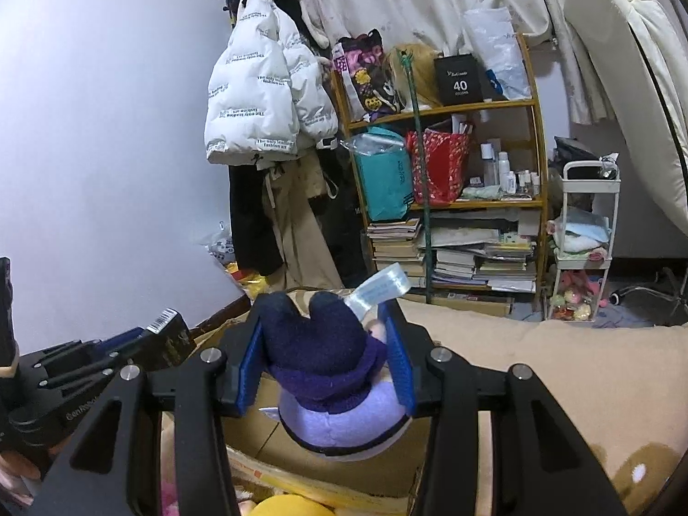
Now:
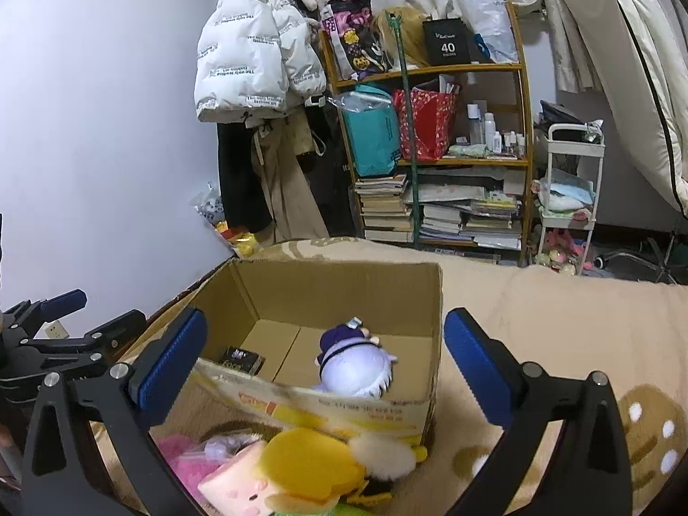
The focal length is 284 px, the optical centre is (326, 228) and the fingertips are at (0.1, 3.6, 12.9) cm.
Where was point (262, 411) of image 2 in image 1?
[250, 474]
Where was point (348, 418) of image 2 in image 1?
[329, 496]
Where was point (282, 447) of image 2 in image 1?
[268, 509]
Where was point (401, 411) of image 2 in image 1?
[379, 500]
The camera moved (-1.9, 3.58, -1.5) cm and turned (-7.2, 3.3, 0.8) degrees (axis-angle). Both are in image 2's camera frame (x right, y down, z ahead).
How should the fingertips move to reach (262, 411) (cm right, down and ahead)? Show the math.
In image 1: (250, 474)
Lens distortion: too large to triangulate
Estimated depth ≈ 22.9 cm
Right of the camera ≈ -6.2 cm
Down from the camera ≈ 17.8 cm
Offset = (right, down, depth) - fingertips = (-6.2, 17.8, 22.9) - (0.1, 3.6, 12.9) = (-6.3, 14.2, 10.0) cm
Would the fingertips close on that exact spot? no
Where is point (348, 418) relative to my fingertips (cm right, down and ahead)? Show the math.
In image 1: (329, 496)
Lens distortion: noticeable, but triangulation still works here
Without the rotation = (329, 496) rotated by (7.2, -3.3, -0.8) degrees = (316, 436)
Disparity in x = 316 - 348 = -32 px
Pixels from centre = 316 - 326 = -10 px
Depth = (focal length · move right - pixels from centre · move ahead) / disparity = (284 · (-1.9) - (-10) · (-1.5)) / (-32) = (-539.6 - 15) / (-32) = -554.6 / (-32) = 17.3 cm
Right of the camera ≈ 1.6 cm
Down from the camera ≈ 13.9 cm
Offset = (right, down, depth) - fingertips = (1.6, 13.9, 17.3) - (0.1, 3.6, 12.9) = (1.5, 10.3, 4.4) cm
Would the fingertips close on that exact spot? no
